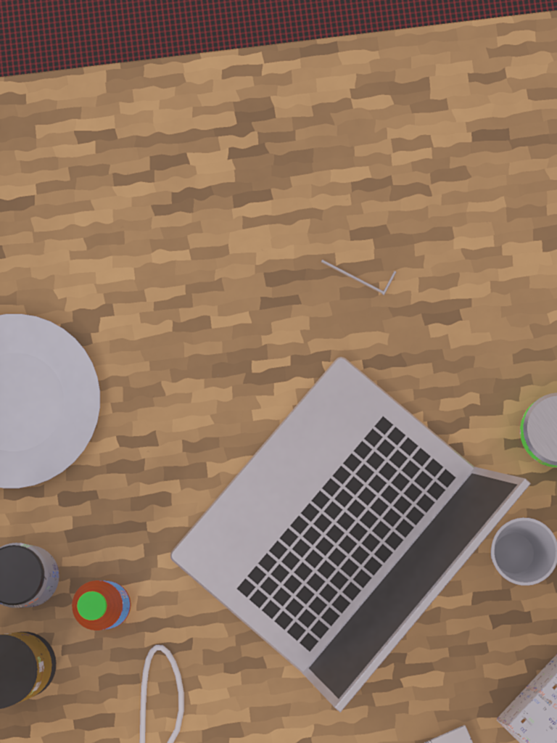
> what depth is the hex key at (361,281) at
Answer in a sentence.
The distance from the camera to the hex key at (361,281) is 1.97 m.
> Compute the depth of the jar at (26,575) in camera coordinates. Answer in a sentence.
Seen from the camera, the jar at (26,575) lies at a depth of 1.81 m.
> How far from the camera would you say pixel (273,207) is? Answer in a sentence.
The z-distance from the camera to pixel (273,207) is 1.98 m.
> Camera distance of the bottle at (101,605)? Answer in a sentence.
The z-distance from the camera to the bottle at (101,605) is 1.75 m.
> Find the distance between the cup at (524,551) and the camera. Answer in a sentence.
Measured from the camera, the cup at (524,551) is 1.92 m away.
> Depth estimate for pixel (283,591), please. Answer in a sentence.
The photo places pixel (283,591) at a depth of 1.91 m.
